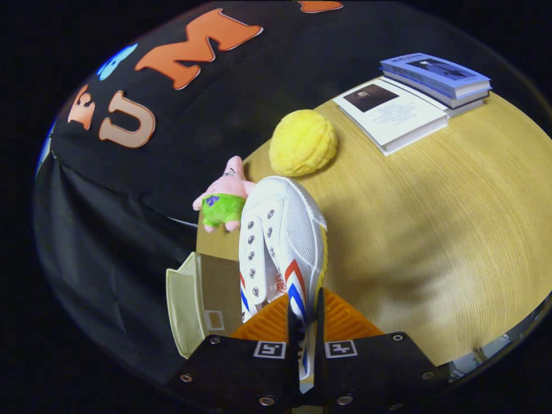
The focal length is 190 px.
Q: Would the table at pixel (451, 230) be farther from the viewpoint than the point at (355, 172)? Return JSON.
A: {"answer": false}
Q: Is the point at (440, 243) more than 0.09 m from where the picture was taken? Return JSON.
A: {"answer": true}
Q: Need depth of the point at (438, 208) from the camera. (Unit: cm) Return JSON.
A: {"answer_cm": 19.5}
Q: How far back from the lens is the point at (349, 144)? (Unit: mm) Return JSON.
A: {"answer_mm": 352}
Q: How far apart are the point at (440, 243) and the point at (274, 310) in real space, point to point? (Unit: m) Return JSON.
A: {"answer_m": 0.234}
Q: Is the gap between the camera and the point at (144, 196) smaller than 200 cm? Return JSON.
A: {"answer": true}
